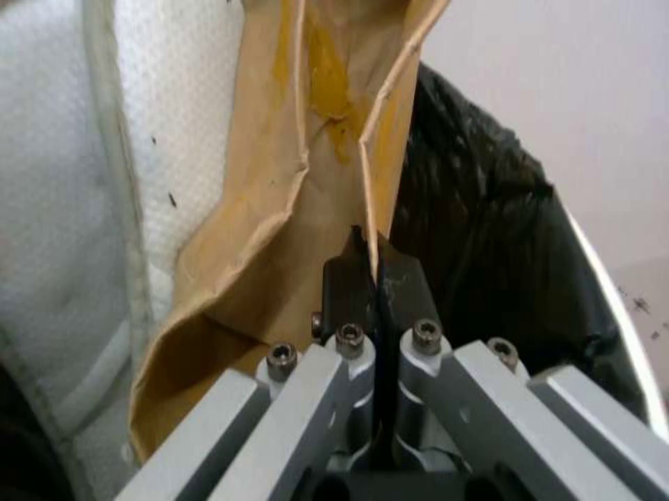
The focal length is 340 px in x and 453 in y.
1. Which is more close to camera, the surface at [509, 79] or the surface at [358, 253]?
The surface at [358, 253]
2. Depth of the surface at [634, 92] from the viewer?
20.1 in
3. What's the camera depth reading for the surface at [533, 92]?
23.2 in
4. What's the length of the vector from the surface at [358, 253] to the surface at [533, 92]?
23.8 in
5. what is distance of the surface at [558, 142] to the camera
23.0 in
